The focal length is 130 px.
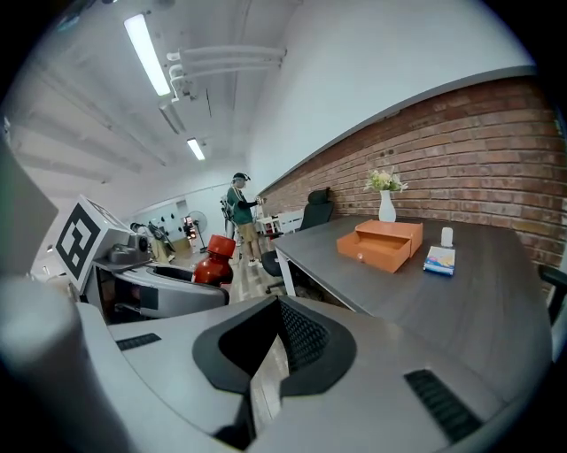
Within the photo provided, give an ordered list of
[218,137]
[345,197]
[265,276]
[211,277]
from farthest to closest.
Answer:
[218,137] > [265,276] > [345,197] > [211,277]

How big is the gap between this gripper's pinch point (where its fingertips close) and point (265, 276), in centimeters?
185.6

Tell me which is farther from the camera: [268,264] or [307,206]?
[307,206]

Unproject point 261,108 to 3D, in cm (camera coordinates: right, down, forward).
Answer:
(-34.8, -203.8, 177.1)

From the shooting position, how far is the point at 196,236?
12.388ft

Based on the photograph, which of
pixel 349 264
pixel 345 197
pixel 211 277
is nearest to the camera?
pixel 211 277

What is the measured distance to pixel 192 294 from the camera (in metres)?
0.10

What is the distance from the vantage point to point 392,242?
0.39m

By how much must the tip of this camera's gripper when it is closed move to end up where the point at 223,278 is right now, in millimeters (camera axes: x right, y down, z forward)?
(-56, -2, 25)

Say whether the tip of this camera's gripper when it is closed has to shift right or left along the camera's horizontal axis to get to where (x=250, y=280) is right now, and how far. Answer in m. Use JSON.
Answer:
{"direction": "left", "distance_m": 0.449}

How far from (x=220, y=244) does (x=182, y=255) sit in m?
4.80

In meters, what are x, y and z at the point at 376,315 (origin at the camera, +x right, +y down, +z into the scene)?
(0.187, 0.171, 0.210)

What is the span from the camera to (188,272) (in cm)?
15.6

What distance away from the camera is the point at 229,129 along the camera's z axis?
98.56 inches

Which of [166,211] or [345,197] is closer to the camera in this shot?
[345,197]

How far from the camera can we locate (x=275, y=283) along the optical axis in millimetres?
1494

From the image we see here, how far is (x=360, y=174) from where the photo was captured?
91.4 cm

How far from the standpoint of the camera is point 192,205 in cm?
357.5

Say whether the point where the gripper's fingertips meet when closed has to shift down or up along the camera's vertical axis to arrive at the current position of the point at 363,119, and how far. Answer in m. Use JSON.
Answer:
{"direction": "up", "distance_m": 0.735}

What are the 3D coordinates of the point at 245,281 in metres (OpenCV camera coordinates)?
(-0.521, 0.732, 1.799)

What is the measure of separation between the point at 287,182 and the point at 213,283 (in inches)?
83.37

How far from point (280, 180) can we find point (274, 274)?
174.0cm

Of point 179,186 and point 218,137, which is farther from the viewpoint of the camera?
point 179,186

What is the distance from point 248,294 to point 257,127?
9.401 feet

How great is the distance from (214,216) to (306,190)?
10.568ft

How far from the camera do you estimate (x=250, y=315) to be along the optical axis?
0.07 metres

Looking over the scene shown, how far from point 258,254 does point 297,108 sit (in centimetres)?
209.1
